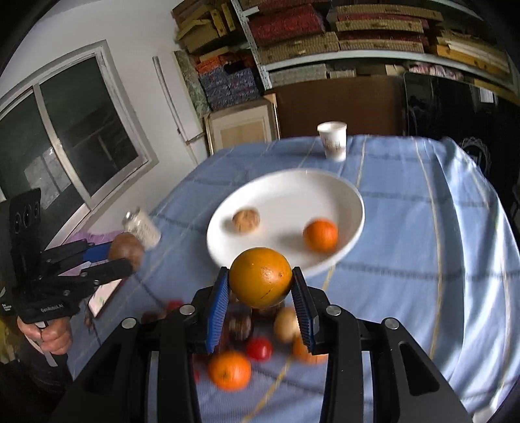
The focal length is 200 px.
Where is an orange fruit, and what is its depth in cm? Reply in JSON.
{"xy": [260, 273], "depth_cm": 10.3}
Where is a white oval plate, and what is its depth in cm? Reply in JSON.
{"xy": [288, 198], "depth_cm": 38.4}
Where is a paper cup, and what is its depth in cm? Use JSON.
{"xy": [333, 132], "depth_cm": 40.4}
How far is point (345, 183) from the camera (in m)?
0.322
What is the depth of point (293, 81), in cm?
109.3
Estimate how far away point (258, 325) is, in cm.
22.2
